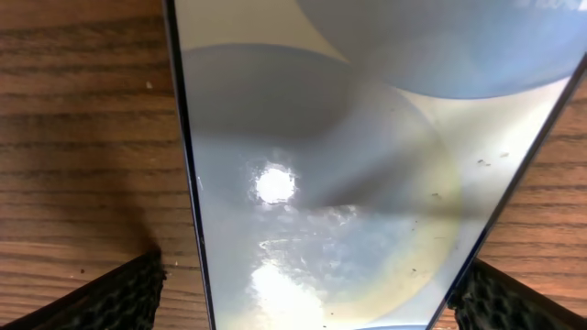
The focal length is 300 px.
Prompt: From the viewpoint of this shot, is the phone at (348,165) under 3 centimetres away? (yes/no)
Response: no

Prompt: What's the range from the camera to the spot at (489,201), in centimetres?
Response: around 7.9 centimetres

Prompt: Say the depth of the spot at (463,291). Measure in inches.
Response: around 3.3 inches

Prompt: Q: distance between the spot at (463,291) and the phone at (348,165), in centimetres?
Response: around 5.2 centimetres

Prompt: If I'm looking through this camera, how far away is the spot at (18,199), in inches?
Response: around 3.2 inches

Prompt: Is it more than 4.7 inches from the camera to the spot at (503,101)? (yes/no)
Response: no

